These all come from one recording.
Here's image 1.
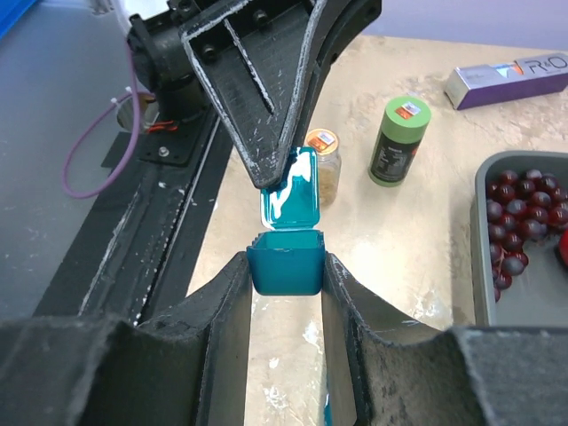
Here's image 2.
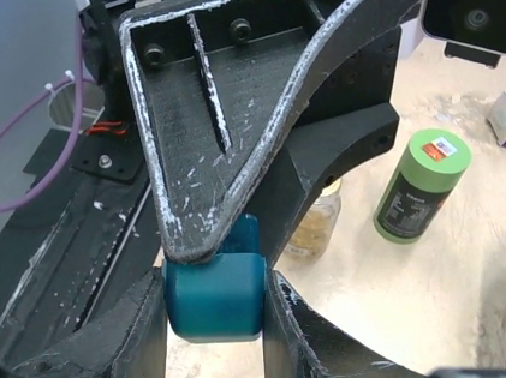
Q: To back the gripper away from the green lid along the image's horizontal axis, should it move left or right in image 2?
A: left
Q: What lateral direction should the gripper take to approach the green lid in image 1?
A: right
